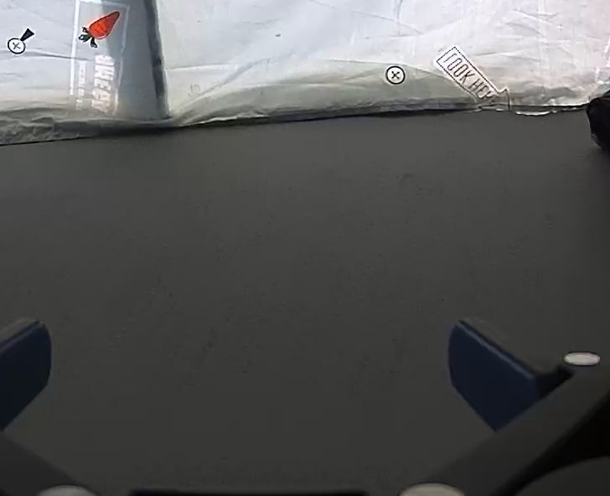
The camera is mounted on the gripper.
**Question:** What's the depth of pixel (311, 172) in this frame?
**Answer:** 0.799 m.

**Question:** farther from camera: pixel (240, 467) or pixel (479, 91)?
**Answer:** Pixel (479, 91).

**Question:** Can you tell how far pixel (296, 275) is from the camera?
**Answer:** 0.627 m.

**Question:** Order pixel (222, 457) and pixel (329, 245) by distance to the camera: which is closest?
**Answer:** Pixel (222, 457).

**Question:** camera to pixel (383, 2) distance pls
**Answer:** 0.851 m.

